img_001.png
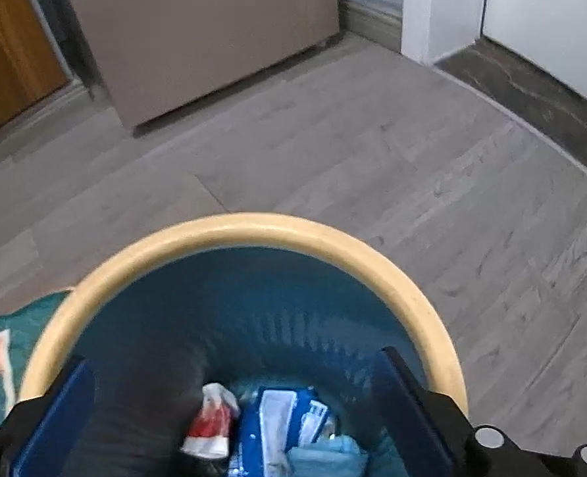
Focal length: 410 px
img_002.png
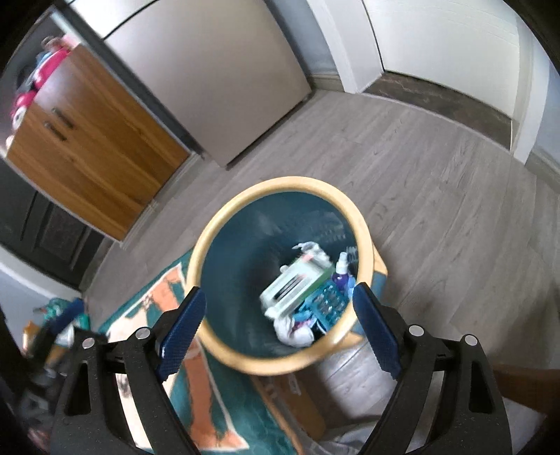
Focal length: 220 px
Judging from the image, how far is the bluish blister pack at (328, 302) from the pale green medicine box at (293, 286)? 7.0 centimeters
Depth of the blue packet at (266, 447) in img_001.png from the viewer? 35.7 centimeters
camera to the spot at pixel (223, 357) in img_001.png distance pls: 37.4 centimeters
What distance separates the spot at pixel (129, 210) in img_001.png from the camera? 64.7 centimeters
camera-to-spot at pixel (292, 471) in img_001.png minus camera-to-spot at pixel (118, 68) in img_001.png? -30.2 centimeters
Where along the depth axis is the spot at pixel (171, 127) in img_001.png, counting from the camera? 77.5 centimeters
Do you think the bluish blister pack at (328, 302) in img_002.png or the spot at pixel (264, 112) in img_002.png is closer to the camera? the bluish blister pack at (328, 302) in img_002.png
